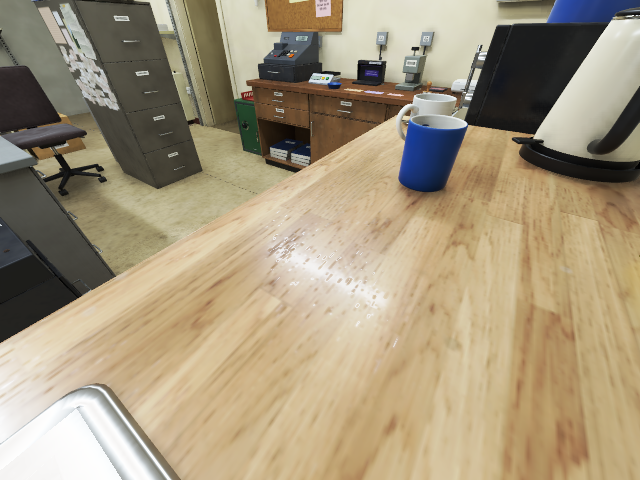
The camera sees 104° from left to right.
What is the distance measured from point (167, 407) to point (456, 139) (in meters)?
0.417

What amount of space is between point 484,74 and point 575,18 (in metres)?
0.230

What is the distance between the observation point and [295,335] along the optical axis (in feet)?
0.682

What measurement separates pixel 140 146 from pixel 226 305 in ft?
7.949

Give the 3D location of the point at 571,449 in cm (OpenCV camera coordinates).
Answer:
(15.2, 12.6, 15.1)

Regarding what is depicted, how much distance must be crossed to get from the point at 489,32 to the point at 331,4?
1.241 meters

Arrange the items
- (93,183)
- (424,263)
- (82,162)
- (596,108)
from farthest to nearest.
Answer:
(82,162) > (93,183) > (596,108) > (424,263)

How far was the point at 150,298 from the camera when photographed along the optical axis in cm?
23.7

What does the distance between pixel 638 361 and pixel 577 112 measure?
41.4 cm

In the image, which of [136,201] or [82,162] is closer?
[136,201]

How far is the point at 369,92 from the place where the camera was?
175.8cm

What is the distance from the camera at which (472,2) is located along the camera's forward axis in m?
1.628

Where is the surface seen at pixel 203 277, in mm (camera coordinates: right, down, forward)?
(-119, 38, 257)

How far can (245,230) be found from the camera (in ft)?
1.044

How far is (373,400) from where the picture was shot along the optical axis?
17.1 cm

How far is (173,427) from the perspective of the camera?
0.159 metres

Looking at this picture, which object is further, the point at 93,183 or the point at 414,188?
the point at 93,183

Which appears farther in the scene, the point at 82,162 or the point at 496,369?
the point at 82,162

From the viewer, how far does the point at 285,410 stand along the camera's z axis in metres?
0.167

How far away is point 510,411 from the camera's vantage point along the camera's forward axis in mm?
166

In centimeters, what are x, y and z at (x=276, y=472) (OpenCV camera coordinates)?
(-2.5, 13.3, 14.3)

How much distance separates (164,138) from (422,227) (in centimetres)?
251.6

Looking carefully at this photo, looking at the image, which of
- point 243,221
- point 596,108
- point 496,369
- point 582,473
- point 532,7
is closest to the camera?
point 582,473
